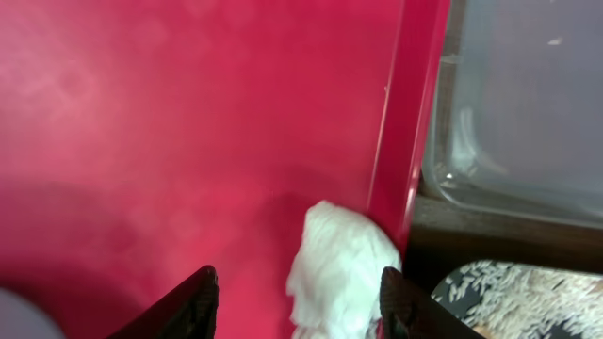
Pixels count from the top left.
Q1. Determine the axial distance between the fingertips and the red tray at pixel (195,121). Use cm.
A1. 6.0

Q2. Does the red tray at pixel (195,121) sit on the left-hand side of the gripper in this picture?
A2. Yes

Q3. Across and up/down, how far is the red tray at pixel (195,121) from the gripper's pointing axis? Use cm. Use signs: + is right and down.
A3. -4.6, -3.4

